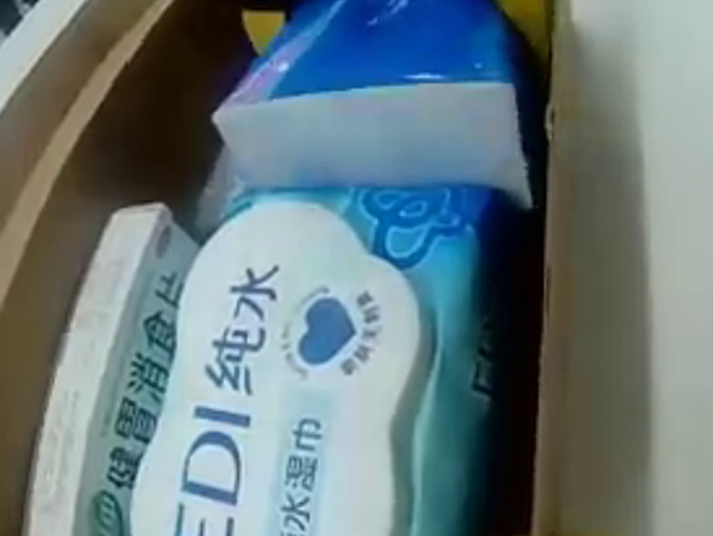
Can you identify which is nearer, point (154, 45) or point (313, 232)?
point (313, 232)

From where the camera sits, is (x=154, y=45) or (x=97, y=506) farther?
(x=154, y=45)

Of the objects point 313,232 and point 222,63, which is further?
point 222,63

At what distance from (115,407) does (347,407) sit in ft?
0.255

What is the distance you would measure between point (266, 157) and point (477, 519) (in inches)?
4.77

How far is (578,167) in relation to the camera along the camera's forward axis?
20.0 centimetres

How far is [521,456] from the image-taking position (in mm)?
142

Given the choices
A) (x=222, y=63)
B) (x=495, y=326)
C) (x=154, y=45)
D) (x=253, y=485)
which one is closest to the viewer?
(x=253, y=485)

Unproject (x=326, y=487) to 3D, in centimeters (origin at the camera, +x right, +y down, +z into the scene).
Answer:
(-0.8, 4.5, 11.0)

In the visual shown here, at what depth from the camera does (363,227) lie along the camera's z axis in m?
0.151

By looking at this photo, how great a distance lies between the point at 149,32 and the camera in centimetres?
19.3

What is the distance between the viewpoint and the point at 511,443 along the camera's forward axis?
0.463ft

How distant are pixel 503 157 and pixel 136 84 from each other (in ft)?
0.459

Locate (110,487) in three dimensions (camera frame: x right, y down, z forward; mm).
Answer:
(-77, 60, 141)

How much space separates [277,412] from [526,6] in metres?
0.139

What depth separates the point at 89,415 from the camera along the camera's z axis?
0.463 feet

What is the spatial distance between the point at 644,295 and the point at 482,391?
3.06 inches

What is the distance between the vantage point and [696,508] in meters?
0.126

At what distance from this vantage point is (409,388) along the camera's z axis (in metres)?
0.116

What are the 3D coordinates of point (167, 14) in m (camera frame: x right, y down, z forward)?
(-0.084, -0.101, 0.201)

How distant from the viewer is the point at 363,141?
0.156 metres

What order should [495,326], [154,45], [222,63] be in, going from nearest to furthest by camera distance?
[495,326], [154,45], [222,63]

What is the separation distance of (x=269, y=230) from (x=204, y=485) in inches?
2.68
